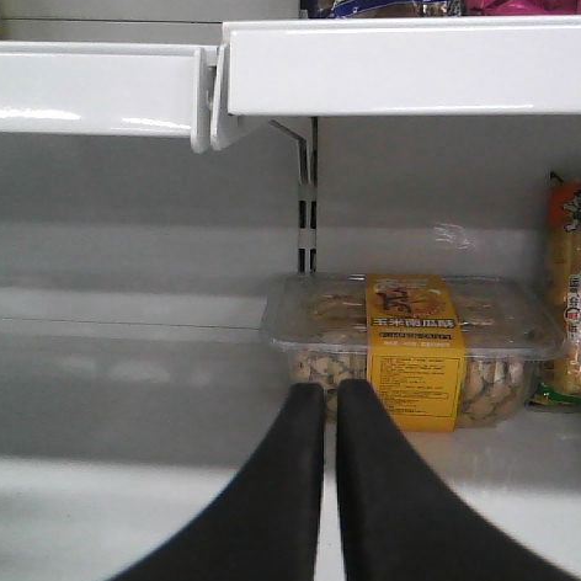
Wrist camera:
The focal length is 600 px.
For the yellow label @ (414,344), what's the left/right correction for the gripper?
right 68 mm
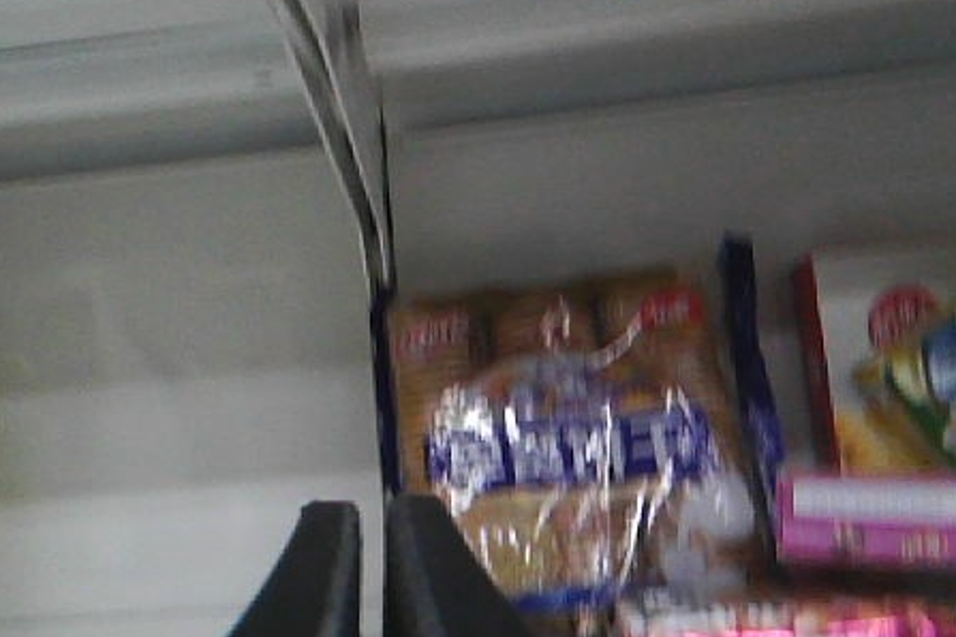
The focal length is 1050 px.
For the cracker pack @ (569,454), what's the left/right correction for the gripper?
right 103 mm
